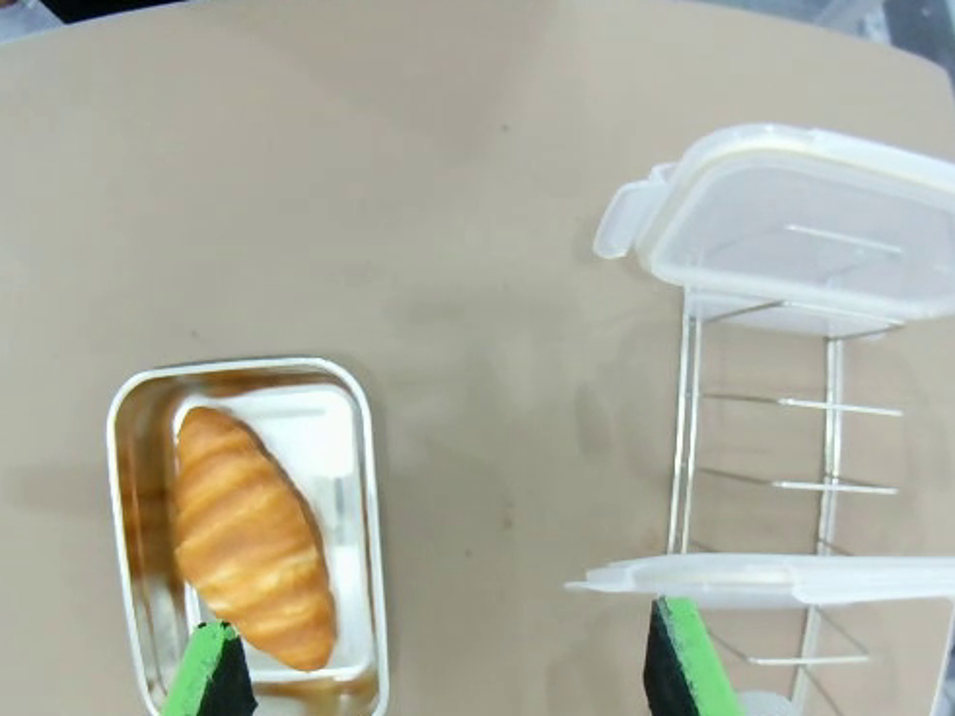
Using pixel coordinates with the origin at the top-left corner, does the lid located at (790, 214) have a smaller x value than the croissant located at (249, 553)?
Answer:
no
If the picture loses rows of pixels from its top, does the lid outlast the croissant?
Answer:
no
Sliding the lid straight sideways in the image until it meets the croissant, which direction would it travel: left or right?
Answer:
left
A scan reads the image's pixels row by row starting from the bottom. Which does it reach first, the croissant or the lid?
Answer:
the croissant
